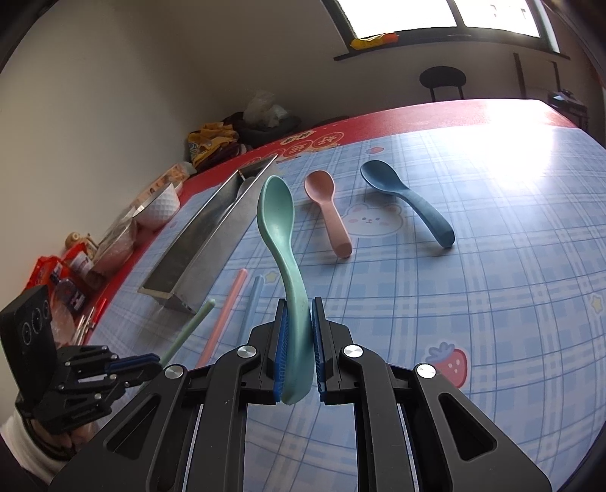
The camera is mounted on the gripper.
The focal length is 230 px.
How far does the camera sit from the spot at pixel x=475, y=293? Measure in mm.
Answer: 118 mm
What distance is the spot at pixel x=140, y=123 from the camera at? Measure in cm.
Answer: 78.1 cm
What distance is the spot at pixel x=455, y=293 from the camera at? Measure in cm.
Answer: 12.6 cm
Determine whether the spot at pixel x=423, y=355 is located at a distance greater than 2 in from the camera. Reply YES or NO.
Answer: YES
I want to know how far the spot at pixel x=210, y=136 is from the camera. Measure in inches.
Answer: 39.5 in
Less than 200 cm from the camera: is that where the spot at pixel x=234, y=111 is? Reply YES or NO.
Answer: YES
